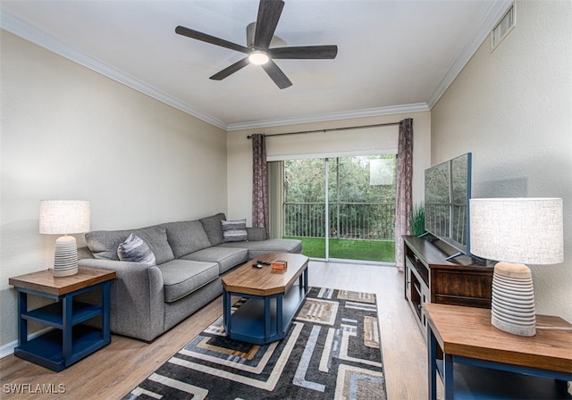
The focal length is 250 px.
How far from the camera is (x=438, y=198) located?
8.12ft

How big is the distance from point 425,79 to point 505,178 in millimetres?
1903

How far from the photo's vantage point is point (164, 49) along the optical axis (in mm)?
2461

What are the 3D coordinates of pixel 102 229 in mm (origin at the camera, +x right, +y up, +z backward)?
(-1996, -316, -2727)

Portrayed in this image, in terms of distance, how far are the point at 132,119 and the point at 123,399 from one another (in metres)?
2.87

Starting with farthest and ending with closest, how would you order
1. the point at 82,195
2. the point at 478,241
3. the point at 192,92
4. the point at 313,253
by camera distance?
the point at 313,253, the point at 192,92, the point at 82,195, the point at 478,241

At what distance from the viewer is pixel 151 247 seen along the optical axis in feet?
9.50

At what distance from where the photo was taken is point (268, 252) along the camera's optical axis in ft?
12.2

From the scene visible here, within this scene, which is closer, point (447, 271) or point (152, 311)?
point (447, 271)

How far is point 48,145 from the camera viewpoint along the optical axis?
2.27 m

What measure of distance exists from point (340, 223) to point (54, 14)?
4368 mm

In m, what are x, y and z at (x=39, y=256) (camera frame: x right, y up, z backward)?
(-2.16, -0.50, -2.20)

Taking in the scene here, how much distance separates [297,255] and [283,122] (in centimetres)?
265

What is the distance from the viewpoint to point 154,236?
3.04 m

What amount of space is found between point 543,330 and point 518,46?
5.78 ft

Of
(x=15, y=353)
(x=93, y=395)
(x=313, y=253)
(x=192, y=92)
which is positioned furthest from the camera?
(x=313, y=253)

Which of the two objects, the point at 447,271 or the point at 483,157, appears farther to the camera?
the point at 483,157

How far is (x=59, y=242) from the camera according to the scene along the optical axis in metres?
2.03

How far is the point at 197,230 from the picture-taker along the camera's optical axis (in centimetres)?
380

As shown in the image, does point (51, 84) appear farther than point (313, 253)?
No

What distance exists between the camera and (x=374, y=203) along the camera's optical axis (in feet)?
14.7

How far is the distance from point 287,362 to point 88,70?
11.0ft

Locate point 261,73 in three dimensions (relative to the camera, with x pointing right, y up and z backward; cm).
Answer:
(-29, 148, -294)
